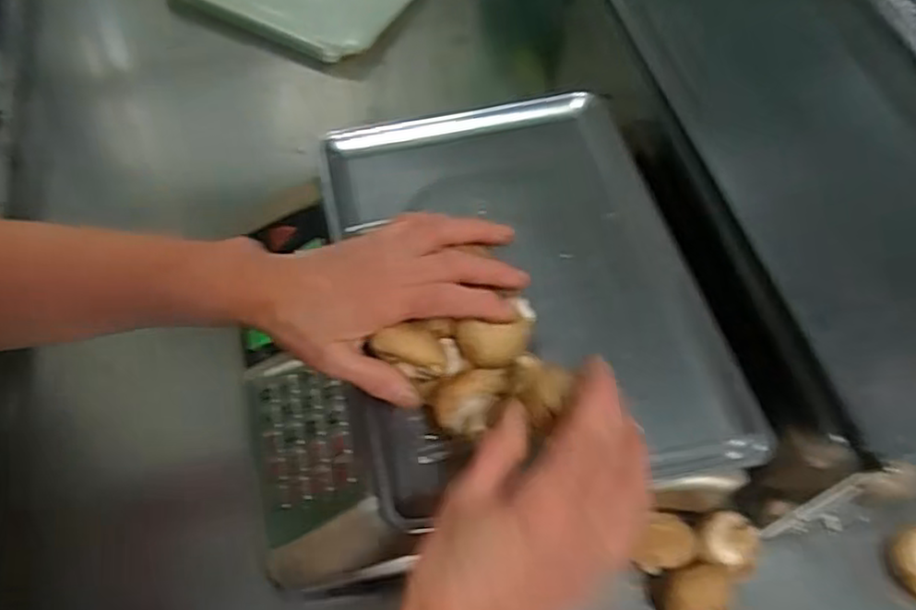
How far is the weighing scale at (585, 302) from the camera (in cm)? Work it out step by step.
Opposite edges: (266, 562), (775, 442)
Physical size ≈ 39.8 cm
Apparent size = √((775 - 266)² + (562 - 442)²) = 523 px
Focal length ≈ 690 px
Distance = focal length × physical size / apparent size = 690 × 39.8 / 523 = 52.5 cm
